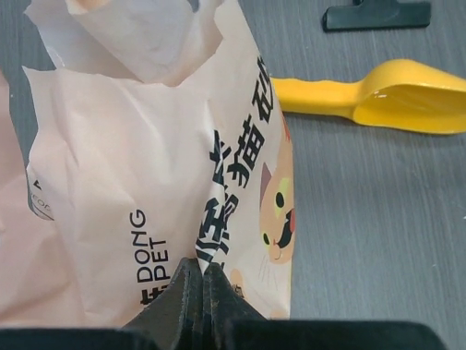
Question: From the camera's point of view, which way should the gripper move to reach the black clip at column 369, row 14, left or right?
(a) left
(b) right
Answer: b

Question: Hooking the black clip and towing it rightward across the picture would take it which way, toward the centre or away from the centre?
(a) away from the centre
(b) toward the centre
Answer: a

